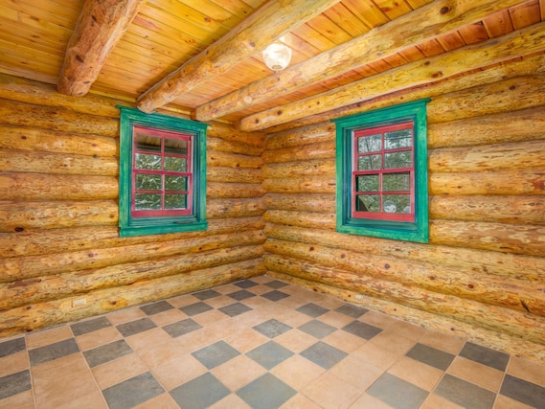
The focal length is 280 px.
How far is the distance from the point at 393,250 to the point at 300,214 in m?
1.89

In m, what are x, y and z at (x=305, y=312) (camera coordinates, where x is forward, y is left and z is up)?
(4.06, -0.49, -1.60)

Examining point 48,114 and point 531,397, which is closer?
point 531,397

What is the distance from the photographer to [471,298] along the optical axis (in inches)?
125

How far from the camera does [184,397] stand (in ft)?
7.83

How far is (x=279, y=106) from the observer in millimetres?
4698

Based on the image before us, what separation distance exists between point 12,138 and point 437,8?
4727mm

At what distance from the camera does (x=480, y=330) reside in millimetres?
3121

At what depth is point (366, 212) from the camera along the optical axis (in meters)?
4.42

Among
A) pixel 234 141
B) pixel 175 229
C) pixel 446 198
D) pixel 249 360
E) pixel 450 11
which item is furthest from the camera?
pixel 234 141

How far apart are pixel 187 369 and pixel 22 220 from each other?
277cm

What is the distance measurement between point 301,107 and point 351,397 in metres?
3.75

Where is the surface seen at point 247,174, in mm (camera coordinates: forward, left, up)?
(5787, 509, 622)

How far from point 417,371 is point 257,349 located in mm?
1667

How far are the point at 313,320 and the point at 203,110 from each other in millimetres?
3748

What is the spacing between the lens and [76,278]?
3.87 meters

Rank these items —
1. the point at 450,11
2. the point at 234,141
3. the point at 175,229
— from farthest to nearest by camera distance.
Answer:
the point at 234,141 → the point at 175,229 → the point at 450,11

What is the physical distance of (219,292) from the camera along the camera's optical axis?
4.94m

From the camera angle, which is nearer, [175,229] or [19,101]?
[19,101]

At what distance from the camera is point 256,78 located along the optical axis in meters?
3.68

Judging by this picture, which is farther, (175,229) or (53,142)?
(175,229)

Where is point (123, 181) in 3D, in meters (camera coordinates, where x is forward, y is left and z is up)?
(4.21, 2.22, 0.34)

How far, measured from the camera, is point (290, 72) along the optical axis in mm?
3274
